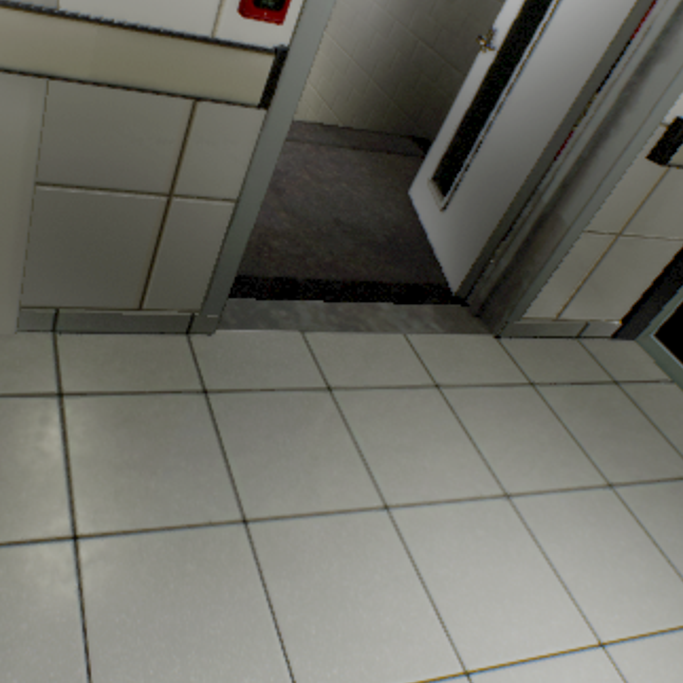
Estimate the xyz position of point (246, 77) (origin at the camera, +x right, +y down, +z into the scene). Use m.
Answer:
(-0.27, -0.75, 1.83)

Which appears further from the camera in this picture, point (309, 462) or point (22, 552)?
point (309, 462)

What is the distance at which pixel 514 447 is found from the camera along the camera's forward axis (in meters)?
2.81

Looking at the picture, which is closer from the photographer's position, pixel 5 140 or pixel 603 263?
pixel 5 140

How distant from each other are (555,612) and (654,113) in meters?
1.76

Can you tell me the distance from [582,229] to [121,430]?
2.03 meters

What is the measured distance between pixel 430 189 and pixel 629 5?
1.42 meters

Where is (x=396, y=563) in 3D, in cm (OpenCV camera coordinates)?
(14, 65, 220)

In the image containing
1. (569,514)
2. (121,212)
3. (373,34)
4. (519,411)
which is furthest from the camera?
(373,34)

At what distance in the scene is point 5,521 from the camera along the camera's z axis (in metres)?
1.75

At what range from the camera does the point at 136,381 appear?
7.46ft

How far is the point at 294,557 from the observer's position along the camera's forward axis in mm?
2062

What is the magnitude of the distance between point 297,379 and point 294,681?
1060 mm

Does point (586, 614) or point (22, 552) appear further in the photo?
point (586, 614)

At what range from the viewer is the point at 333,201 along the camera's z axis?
3737 mm

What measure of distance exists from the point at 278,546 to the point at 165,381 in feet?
2.21

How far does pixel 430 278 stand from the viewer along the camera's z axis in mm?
3512

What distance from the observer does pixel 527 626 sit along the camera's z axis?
7.34ft

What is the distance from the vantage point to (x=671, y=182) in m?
3.01

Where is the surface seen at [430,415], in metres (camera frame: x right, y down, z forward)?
(0.31, 0.27, 2.75)

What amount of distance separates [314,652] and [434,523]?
65 centimetres

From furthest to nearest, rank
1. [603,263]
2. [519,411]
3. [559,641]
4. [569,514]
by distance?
[603,263]
[519,411]
[569,514]
[559,641]

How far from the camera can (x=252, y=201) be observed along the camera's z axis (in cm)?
220
